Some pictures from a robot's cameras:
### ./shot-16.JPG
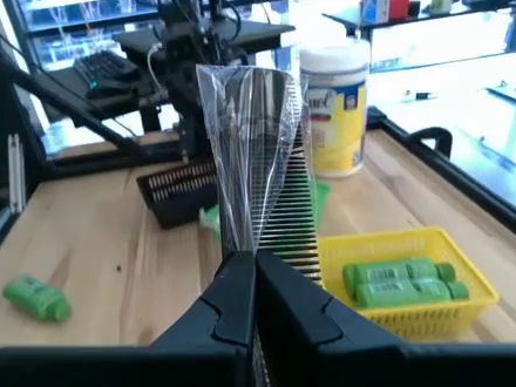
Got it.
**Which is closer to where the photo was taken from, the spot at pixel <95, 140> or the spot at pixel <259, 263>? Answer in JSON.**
{"result": "spot at pixel <259, 263>"}

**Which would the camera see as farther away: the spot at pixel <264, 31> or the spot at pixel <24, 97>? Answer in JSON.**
{"result": "spot at pixel <264, 31>"}

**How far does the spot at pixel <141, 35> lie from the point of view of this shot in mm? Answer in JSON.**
{"result_mm": 1432}

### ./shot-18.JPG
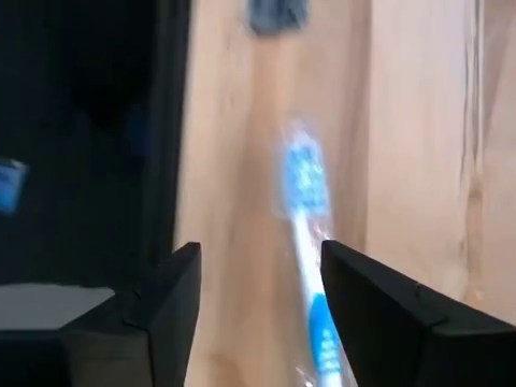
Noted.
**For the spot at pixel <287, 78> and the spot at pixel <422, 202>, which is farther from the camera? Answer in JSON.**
{"result": "spot at pixel <287, 78>"}

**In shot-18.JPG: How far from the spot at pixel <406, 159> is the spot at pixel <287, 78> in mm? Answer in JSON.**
{"result_mm": 70}

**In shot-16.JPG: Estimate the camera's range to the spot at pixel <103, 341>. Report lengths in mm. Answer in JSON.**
{"result_mm": 408}

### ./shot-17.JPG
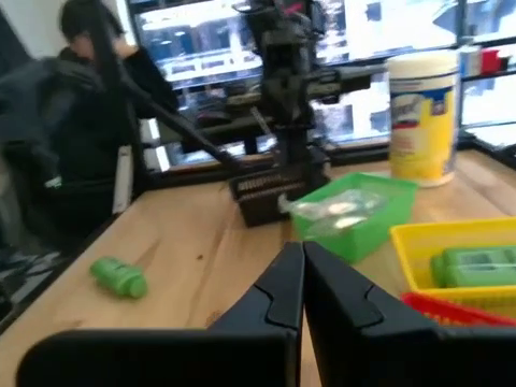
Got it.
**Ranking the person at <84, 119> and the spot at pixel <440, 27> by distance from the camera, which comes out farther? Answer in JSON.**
{"result": "spot at pixel <440, 27>"}

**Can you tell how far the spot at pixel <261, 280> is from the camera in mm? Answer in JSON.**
{"result_mm": 77}

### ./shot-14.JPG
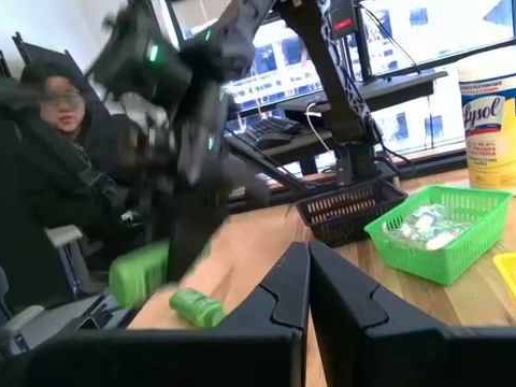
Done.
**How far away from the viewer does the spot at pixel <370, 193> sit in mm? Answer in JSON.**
{"result_mm": 613}

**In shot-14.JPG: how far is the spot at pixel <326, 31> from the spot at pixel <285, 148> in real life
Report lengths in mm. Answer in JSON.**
{"result_mm": 550}

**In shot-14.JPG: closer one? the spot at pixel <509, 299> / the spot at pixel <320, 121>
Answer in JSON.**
{"result": "spot at pixel <509, 299>"}

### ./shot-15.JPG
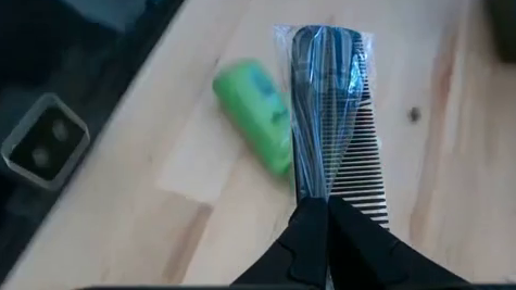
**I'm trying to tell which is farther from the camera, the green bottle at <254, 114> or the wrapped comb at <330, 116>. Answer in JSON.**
{"result": "green bottle"}

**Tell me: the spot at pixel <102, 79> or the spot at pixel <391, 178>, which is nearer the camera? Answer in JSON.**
{"result": "spot at pixel <391, 178>"}

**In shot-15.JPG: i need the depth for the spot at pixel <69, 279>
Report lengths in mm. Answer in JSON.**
{"result_mm": 218}

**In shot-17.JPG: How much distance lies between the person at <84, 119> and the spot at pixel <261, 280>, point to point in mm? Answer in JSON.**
{"result_mm": 988}

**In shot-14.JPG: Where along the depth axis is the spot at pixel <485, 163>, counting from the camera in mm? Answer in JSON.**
{"result_mm": 526}

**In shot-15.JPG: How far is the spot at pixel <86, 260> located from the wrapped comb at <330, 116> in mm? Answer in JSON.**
{"result_mm": 183}

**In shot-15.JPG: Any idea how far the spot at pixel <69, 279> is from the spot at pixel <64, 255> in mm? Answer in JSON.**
{"result_mm": 15}

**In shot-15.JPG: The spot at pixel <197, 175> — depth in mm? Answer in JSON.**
{"result_mm": 245}

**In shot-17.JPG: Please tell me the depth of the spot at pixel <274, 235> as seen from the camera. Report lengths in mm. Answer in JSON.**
{"result_mm": 526}

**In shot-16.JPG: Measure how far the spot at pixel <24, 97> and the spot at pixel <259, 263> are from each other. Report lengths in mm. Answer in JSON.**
{"result_mm": 794}

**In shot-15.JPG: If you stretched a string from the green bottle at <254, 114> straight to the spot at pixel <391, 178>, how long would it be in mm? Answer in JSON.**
{"result_mm": 104}

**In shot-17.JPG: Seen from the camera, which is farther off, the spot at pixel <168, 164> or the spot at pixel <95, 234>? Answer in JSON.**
{"result": "spot at pixel <168, 164>"}

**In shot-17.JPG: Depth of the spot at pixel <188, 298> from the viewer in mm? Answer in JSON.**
{"result_mm": 415}

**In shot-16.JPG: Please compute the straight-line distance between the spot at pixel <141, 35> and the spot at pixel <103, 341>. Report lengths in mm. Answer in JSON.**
{"result_mm": 1312}

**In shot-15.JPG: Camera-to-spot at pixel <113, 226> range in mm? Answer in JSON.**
{"result_mm": 231}

